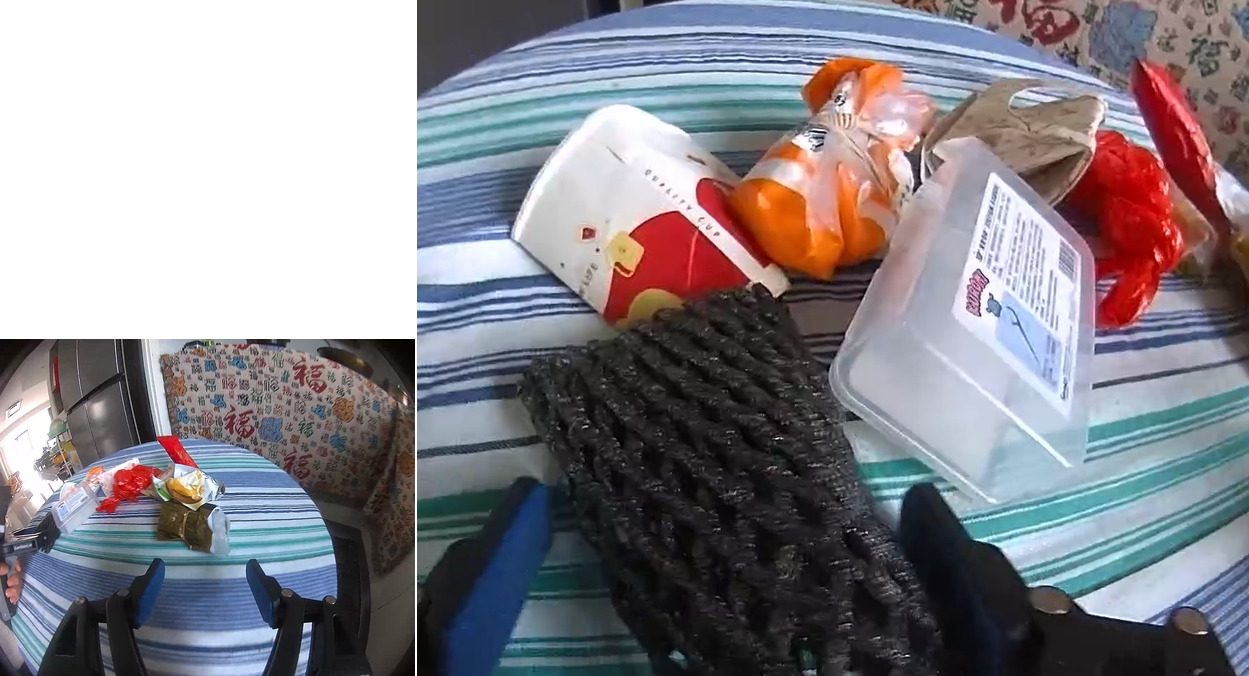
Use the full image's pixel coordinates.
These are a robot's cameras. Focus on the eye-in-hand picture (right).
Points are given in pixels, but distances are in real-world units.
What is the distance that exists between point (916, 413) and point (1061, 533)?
0.059 metres

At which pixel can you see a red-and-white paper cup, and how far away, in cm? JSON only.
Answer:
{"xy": [632, 223], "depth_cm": 14.1}

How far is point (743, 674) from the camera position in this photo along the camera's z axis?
0.070 meters

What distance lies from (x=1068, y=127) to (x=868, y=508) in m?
0.162

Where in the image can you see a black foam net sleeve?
(729,522)

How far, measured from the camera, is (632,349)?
11.3 cm

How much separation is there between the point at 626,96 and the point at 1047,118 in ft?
0.613

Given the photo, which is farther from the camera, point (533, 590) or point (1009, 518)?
point (1009, 518)

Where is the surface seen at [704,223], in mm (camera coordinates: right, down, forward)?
(-34, -31, 141)

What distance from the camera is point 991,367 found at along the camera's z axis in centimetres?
11.2

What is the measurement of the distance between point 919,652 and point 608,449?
0.068 meters

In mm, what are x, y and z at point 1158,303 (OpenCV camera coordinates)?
(146, -15, 208)

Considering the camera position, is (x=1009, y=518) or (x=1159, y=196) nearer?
(x=1009, y=518)

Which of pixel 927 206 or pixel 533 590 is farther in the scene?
pixel 927 206

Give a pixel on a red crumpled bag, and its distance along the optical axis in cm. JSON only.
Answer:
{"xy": [1123, 204], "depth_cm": 18.6}

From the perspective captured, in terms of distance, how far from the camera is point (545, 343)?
5.30 inches

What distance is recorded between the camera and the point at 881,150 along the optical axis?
173mm

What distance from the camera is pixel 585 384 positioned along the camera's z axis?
10.6 centimetres

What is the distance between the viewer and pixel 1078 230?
0.222 m

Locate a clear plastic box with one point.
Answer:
(982, 319)

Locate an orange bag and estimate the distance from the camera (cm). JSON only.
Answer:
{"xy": [823, 187], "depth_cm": 14.4}

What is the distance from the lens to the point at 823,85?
0.184m
